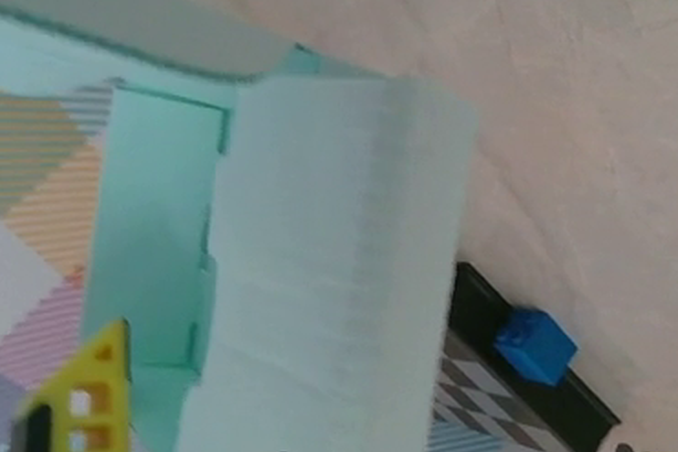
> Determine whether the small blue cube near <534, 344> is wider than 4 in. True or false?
false
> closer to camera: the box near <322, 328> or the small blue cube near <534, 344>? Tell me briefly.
The box is nearer.
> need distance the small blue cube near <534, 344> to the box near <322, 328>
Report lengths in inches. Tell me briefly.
About 13.4 in, straight-line.
